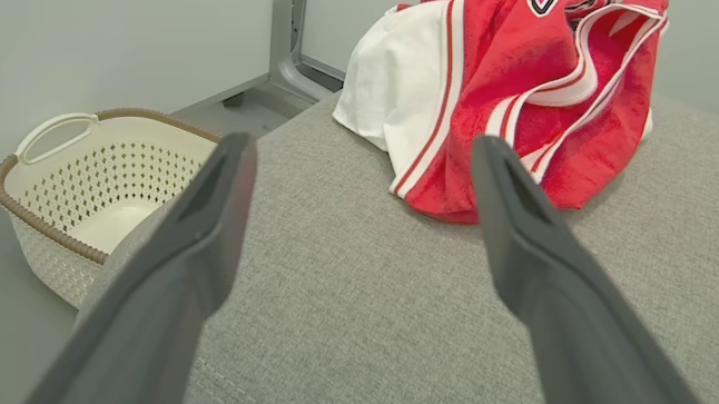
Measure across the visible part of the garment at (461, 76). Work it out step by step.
Physical span ≈ 19.6 cm
Opposite edges: (357, 45), (644, 131)
Apparent span = sqrt((644 - 357)^2 + (131 - 45)^2) = 300 px
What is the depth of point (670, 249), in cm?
31.2
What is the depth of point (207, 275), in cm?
7.9
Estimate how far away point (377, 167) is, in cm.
35.7
